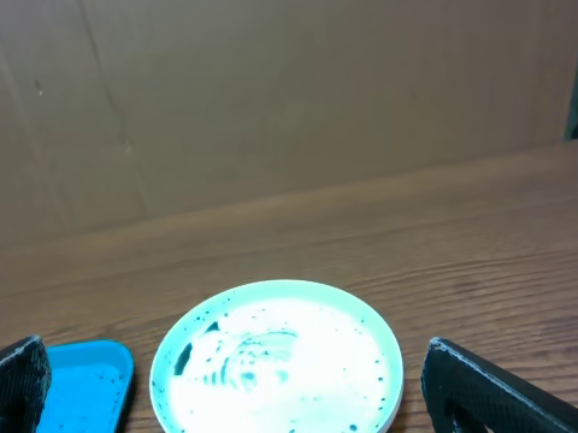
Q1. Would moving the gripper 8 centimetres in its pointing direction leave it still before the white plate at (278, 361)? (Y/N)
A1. Y

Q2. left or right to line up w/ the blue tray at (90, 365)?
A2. left

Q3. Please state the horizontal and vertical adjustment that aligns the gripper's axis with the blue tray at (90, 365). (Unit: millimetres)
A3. 134 millimetres left, 206 millimetres down

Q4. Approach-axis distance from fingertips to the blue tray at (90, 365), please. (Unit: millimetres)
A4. approx. 199 millimetres

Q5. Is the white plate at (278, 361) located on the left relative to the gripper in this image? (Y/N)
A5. N

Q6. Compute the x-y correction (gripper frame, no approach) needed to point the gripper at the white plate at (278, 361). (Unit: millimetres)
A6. 35 millimetres right, 165 millimetres down

